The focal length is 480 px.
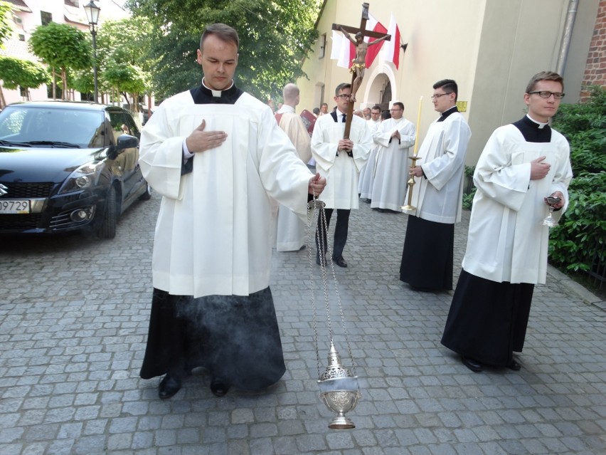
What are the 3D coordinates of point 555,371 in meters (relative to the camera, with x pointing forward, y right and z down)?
(3.73, 1.96, 1.12)

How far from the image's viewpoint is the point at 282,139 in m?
2.82

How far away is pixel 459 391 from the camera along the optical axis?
10.9 ft

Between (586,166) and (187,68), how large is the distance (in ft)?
47.7

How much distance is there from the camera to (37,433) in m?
2.62

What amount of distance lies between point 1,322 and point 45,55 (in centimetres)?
1361

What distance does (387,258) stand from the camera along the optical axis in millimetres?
6414

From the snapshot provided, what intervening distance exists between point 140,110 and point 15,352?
1505 inches

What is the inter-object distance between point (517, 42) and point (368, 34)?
17.8 ft

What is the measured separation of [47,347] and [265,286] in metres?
1.85

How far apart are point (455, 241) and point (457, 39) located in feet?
14.9

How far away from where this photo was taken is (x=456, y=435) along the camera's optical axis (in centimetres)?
283

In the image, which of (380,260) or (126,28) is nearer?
(380,260)

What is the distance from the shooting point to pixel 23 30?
33250mm

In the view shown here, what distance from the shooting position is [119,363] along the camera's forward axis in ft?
11.1

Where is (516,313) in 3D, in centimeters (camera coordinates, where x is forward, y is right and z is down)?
(362, 161, 65)

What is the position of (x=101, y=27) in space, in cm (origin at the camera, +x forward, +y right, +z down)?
(3347, -1407, -1395)

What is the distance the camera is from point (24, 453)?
2.46 metres

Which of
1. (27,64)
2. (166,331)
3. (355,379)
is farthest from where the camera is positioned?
(27,64)

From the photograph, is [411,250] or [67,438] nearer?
[67,438]

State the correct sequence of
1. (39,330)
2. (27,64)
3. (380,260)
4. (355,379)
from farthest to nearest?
(27,64)
(380,260)
(39,330)
(355,379)

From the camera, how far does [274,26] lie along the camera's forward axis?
17656 millimetres

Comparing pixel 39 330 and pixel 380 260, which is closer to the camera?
pixel 39 330
